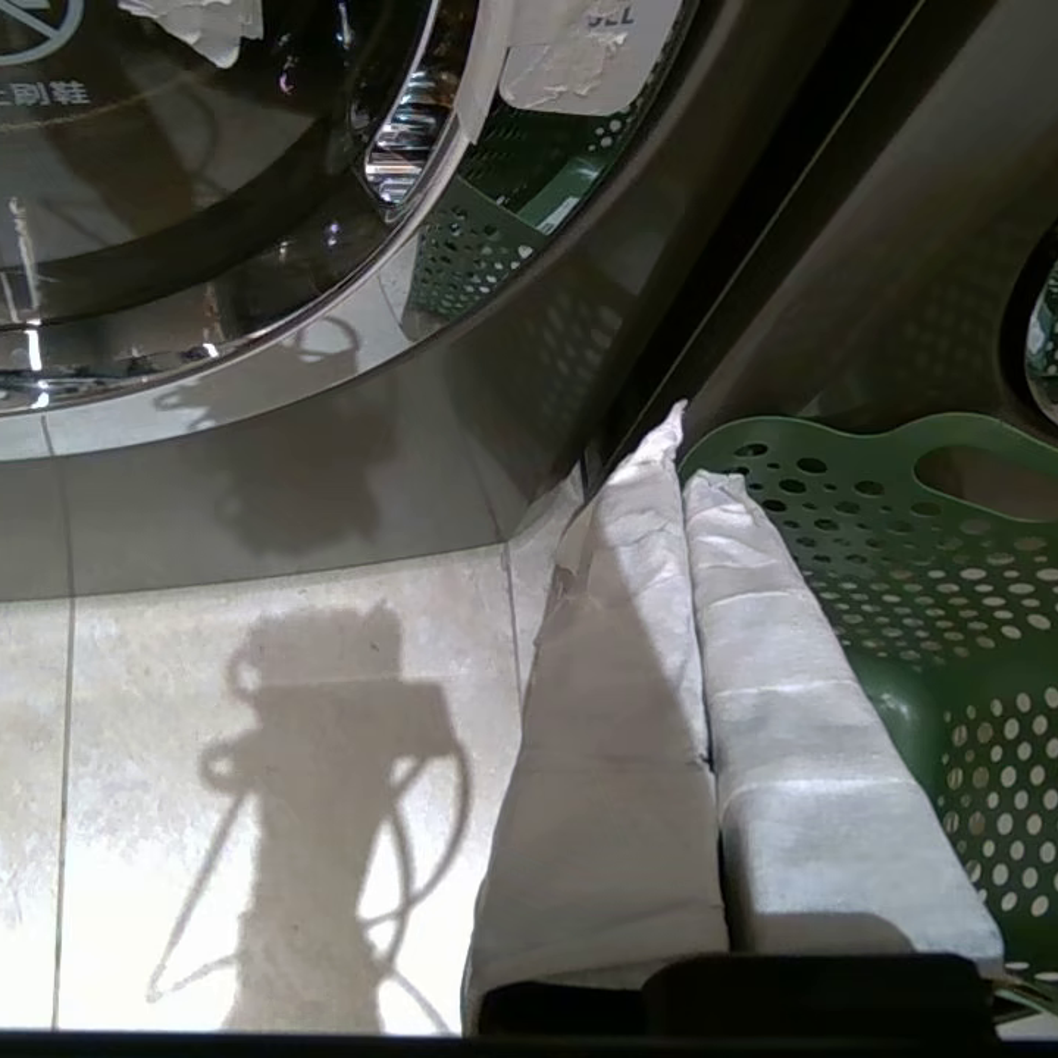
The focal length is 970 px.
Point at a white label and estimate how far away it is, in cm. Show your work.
Pixel: (567, 60)
Endpoints: (507, 58), (657, 58)
Size in pixels = 657 − 507 = 150 px
Real size ≈ 4.9 cm
Depth = focal length × real size ÷ size in pixels = 970 × 4.9 ÷ 150 = 31.7 cm
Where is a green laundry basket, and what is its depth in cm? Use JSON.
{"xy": [1044, 644], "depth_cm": 69.5}
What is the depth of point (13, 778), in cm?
68.9
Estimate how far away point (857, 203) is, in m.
0.419
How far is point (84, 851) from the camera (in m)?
0.685
